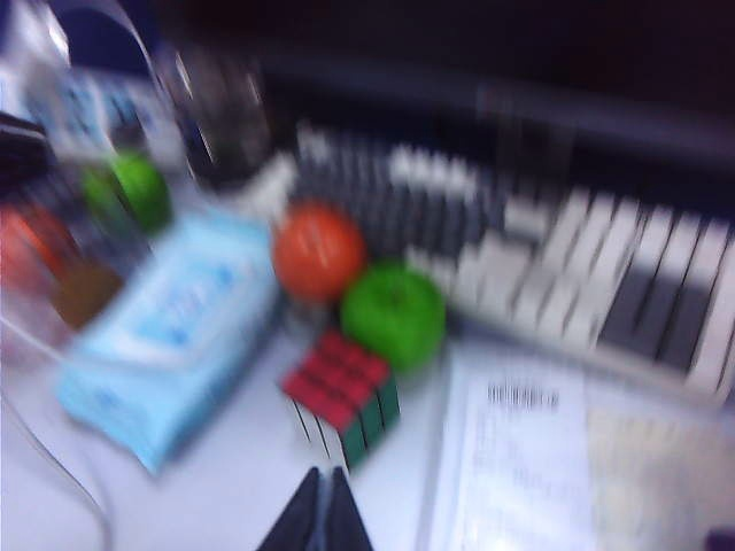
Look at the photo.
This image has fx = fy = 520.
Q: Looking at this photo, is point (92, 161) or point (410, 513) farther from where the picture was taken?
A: Of the pair point (92, 161) and point (410, 513), the one farther out is point (92, 161).
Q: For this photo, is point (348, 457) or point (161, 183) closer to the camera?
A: Depth-wise, of point (348, 457) and point (161, 183), the nearer is point (348, 457).
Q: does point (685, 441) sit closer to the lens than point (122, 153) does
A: Yes.
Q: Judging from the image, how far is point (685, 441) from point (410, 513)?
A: The 3D distance between point (685, 441) and point (410, 513) comes to 18.4 cm.
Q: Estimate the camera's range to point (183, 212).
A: From the lens, point (183, 212) is about 58.5 cm away.
